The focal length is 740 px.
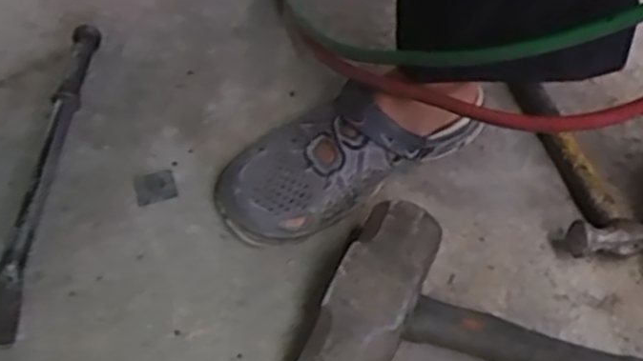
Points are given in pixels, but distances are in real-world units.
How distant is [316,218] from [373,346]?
137mm

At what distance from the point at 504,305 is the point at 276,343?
0.597 ft

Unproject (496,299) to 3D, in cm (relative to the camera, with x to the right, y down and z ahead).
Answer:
(13.9, 9.5, 58.9)

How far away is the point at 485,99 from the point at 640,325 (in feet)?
0.775

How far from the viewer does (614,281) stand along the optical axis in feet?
1.958

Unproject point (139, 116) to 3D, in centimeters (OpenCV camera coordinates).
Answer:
(-17.8, -6.3, 72.3)

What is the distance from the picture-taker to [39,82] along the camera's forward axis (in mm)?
757

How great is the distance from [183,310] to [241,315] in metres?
0.046

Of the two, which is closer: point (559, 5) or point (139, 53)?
point (559, 5)

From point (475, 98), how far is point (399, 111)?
104mm

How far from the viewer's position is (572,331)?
1.869ft

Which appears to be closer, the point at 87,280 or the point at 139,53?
the point at 87,280

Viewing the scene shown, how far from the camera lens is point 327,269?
0.618m

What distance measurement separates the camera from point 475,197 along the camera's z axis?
25.72 inches

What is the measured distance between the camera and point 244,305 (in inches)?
23.40

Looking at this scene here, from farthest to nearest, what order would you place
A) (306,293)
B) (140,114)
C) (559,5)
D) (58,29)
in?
(58,29), (140,114), (306,293), (559,5)

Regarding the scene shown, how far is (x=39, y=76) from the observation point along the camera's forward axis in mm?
764

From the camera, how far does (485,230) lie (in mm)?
629

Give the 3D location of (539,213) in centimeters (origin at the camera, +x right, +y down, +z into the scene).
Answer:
(18.8, 2.9, 63.8)

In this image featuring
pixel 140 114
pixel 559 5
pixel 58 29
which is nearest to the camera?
pixel 559 5

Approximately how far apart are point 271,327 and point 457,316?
0.144m

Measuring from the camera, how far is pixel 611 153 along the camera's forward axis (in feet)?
2.240
